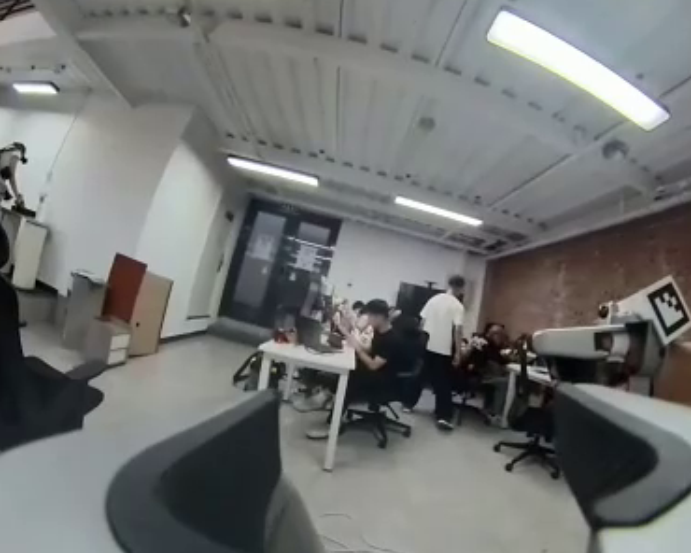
ok so the spot at pixel (x=622, y=43) and the spot at pixel (x=394, y=327), which one is further away from the camera in this shot -> spot at pixel (x=394, y=327)
nearer the camera? the spot at pixel (x=383, y=6) or the spot at pixel (x=533, y=324) -> spot at pixel (x=383, y=6)
Quick check: how far is the spot at pixel (x=394, y=327) from the spot at pixel (x=312, y=126), in meters? Roughly is fine. Just the number. -> 2.4
